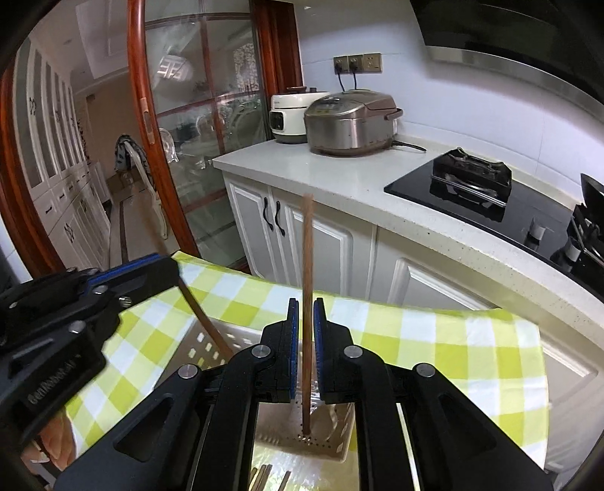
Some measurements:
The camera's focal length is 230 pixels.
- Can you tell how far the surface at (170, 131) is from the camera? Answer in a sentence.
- The depth of the surface at (170, 131) is 829mm.
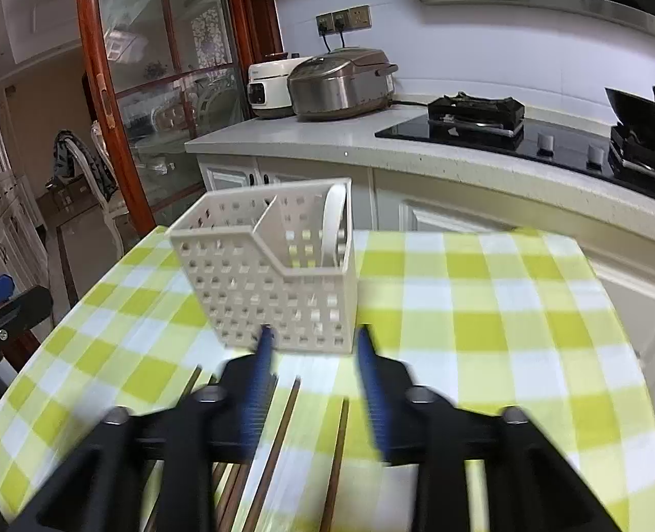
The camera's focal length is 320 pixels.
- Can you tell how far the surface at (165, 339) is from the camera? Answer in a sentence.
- The depth of the surface at (165, 339) is 340mm.
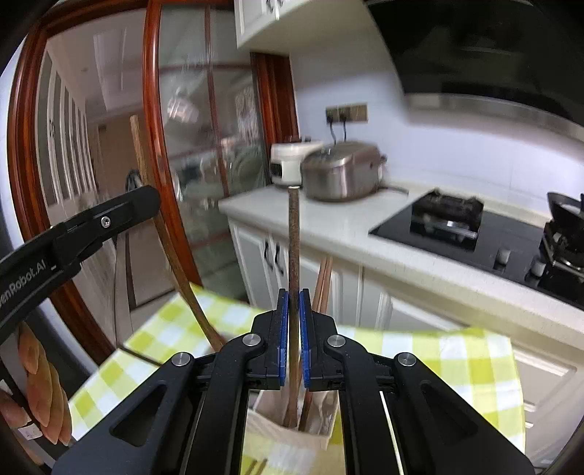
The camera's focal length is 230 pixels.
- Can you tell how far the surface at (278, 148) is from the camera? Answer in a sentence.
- The depth of the surface at (278, 148) is 997mm.
